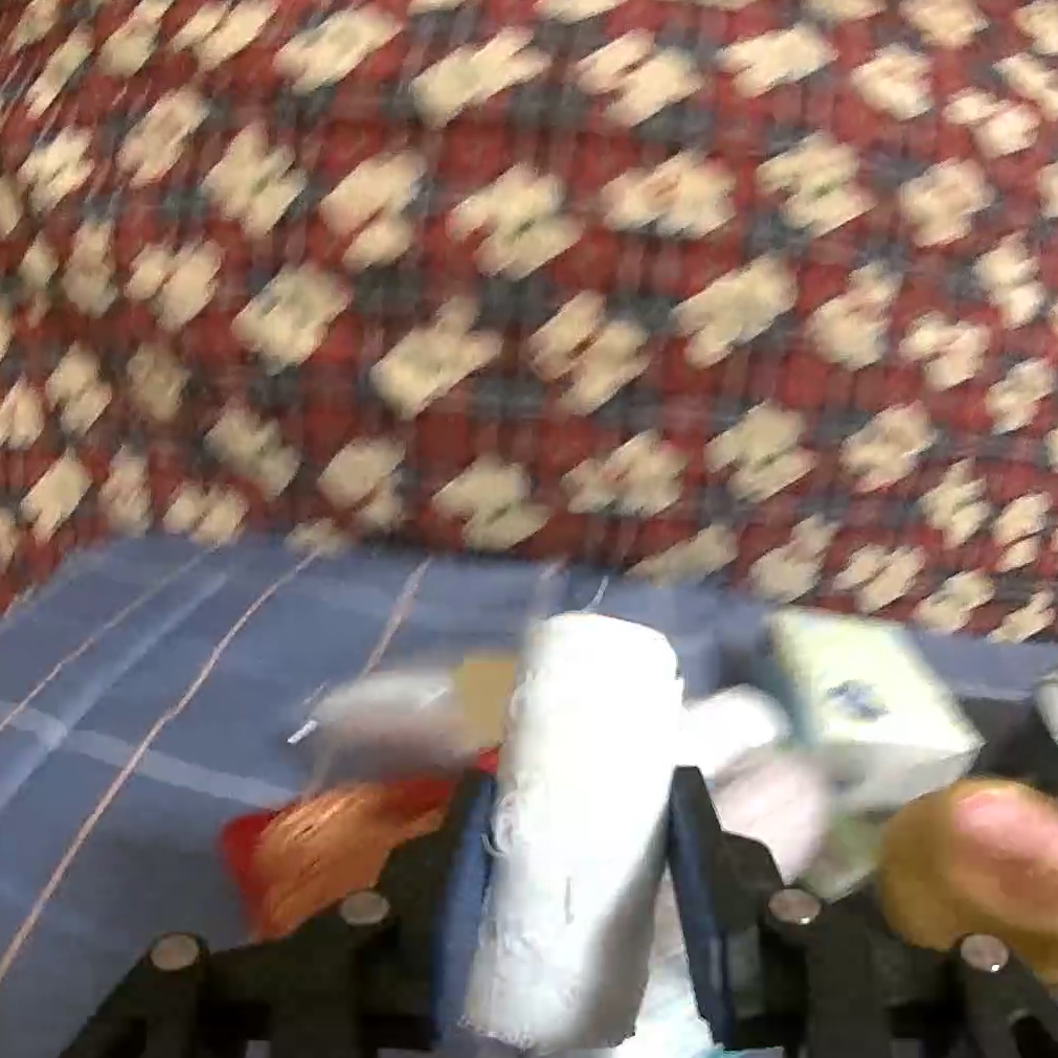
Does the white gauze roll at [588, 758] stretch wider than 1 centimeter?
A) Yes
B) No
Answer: A) Yes
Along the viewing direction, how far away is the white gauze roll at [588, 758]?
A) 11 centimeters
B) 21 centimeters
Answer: A) 11 centimeters
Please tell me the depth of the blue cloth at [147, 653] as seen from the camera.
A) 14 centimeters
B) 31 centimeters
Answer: B) 31 centimeters
